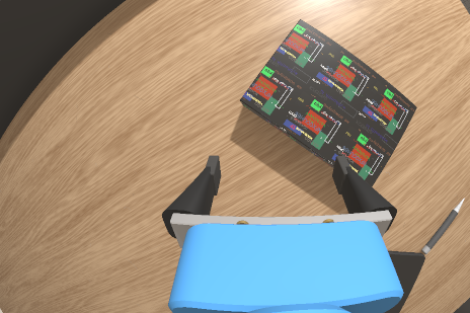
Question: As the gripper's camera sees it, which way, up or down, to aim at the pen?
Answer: Down

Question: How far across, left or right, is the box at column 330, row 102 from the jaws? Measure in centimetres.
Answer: Right 5.5 cm

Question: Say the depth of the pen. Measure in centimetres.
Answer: 23.7 cm

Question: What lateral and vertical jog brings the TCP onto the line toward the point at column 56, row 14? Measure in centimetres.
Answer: Left 28.2 cm, up 12.7 cm

